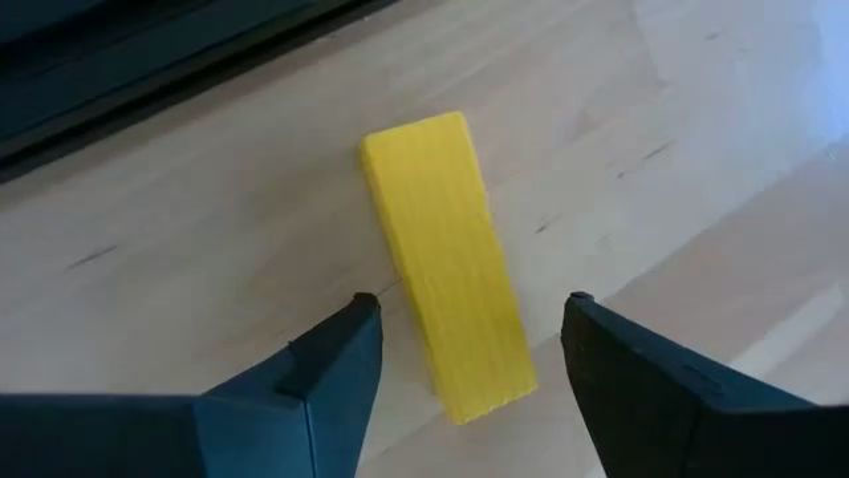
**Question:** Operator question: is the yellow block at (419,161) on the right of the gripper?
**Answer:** No

